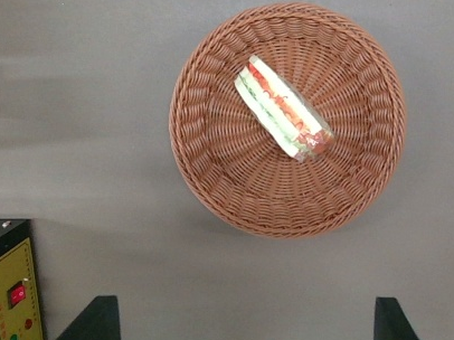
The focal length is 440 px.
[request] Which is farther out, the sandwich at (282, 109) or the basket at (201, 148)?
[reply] the basket
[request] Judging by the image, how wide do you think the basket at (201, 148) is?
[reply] roughly 29.2 centimetres
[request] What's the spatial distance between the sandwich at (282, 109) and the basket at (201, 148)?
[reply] roughly 14.4 centimetres
